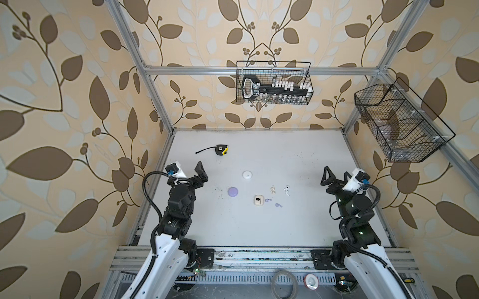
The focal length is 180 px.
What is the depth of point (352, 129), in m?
1.197
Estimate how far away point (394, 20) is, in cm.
77.8
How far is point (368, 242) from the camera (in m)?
0.553
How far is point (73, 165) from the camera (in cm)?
58.1
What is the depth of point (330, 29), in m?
0.803
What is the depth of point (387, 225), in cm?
88.1
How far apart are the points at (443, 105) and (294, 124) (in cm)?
70.0
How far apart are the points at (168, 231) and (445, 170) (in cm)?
94.1
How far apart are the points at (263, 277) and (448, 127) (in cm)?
82.9
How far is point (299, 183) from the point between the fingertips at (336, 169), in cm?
26.4
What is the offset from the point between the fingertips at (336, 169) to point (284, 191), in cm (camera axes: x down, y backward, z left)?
13.6, -19.6, 17.3
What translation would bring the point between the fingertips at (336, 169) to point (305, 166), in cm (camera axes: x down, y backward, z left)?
1.8, -30.4, 3.0
